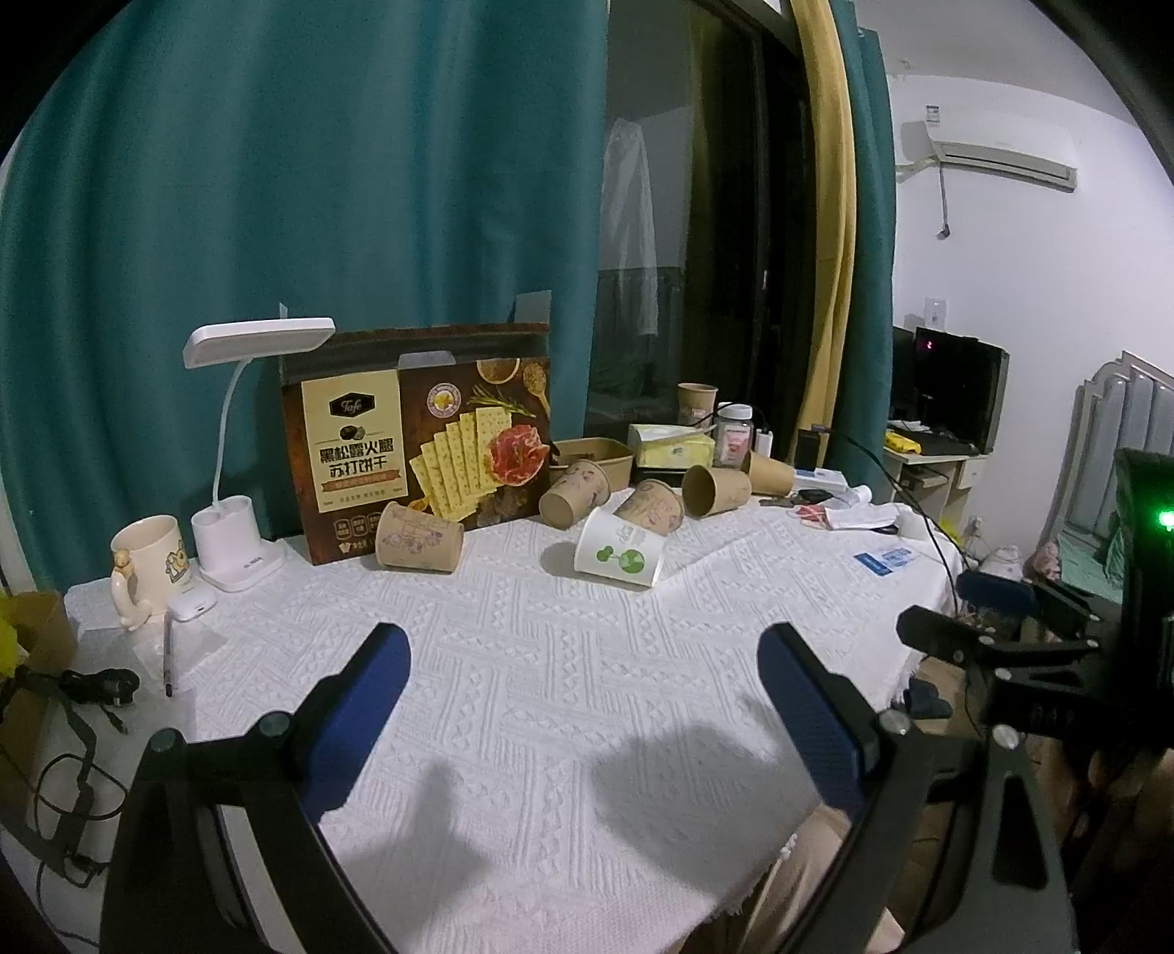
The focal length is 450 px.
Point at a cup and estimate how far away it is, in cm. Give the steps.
Position in the image: (654, 508)
Edges: (631, 495), (682, 520)
Size in the image = sqrt((682 - 631)^2 + (520 - 495)^2) = 57 px
True size ≈ 7.1 cm
Depth = focal length * true size / size in the image = 450 * 7.1 / 57 = 56.1 cm
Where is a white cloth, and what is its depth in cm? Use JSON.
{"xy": [585, 773], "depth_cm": 26.0}
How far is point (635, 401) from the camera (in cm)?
153.2
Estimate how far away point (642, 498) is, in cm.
53.0
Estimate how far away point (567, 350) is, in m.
0.663
